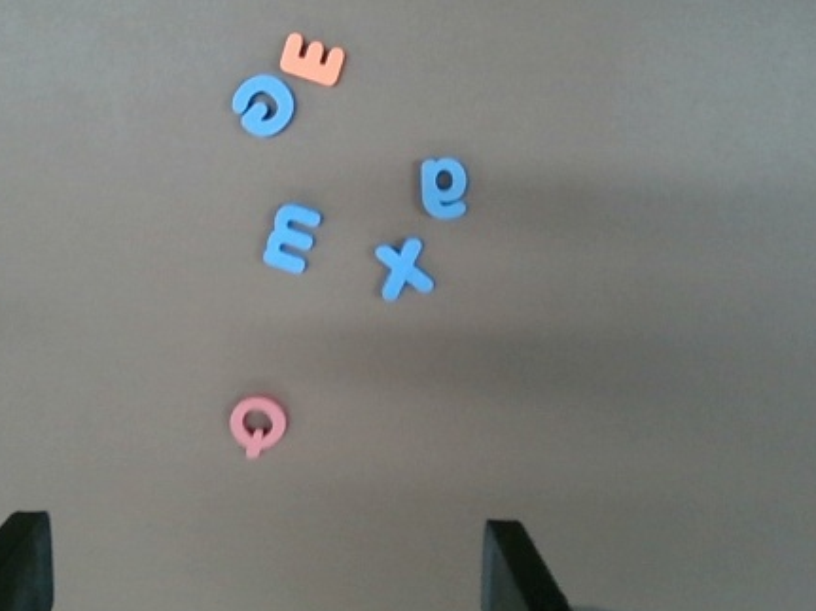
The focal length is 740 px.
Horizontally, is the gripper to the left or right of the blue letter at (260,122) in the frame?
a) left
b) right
b) right
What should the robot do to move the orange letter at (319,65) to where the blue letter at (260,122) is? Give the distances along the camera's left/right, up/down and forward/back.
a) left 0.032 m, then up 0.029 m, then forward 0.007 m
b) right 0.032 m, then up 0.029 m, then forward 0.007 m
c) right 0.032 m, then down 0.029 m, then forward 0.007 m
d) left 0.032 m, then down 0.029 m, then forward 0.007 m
d) left 0.032 m, then down 0.029 m, then forward 0.007 m
